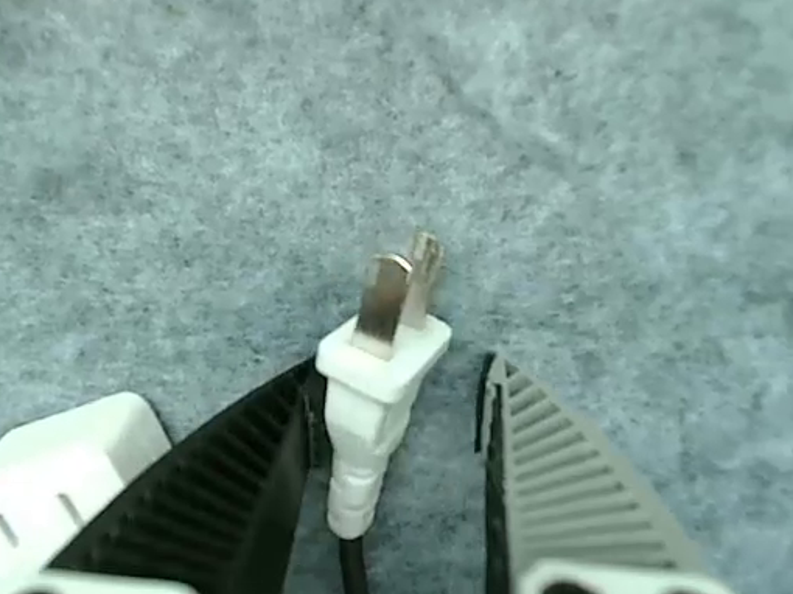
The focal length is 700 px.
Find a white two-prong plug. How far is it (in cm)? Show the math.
Location: (378, 356)
Edges: (317, 357), (415, 399)
Span in the image = √((415 - 317)² + (399 - 357)²) = 107 px
Real span ≈ 1.7 cm
Depth = focal length · real span / span in the image = 700 · 1.7 / 107 = 11.1 cm
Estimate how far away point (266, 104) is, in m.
0.109
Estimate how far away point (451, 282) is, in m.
0.117
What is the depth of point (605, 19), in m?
0.104
